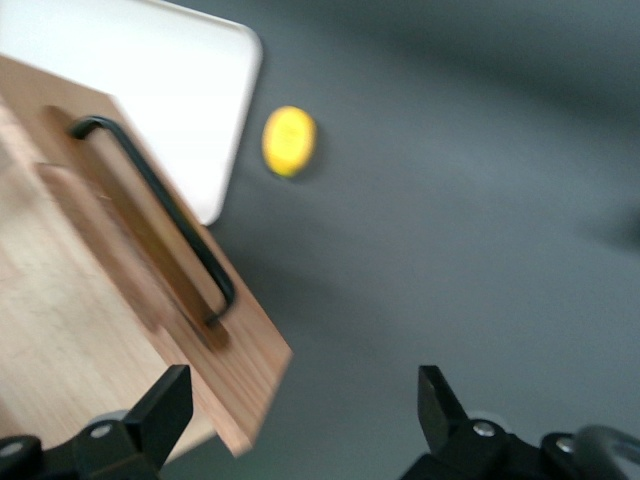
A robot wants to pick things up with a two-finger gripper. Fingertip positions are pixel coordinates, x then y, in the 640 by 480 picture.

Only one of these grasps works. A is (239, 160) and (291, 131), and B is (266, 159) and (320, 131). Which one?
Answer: B

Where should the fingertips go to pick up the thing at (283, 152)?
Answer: [[264, 138], [318, 150]]

